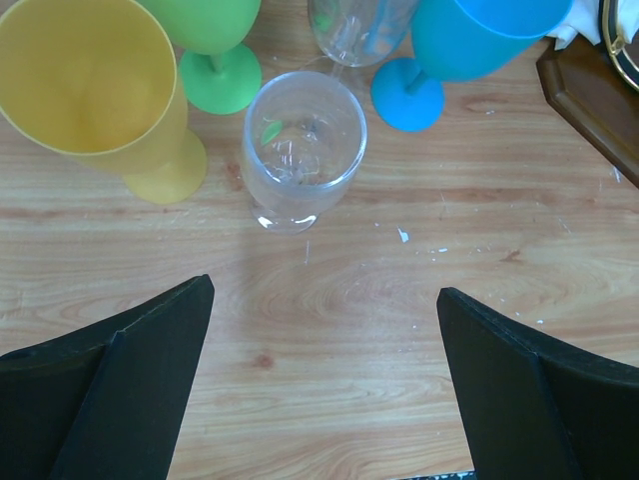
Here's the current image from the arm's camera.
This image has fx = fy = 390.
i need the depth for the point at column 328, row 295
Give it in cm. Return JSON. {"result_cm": 35.9}
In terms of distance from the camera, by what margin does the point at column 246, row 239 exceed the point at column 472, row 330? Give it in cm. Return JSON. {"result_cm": 23.6}
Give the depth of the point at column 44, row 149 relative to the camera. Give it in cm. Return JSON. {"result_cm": 32.9}
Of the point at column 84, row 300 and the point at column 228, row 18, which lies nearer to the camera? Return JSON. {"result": "point at column 228, row 18"}
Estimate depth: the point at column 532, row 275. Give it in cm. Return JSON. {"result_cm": 39.2}
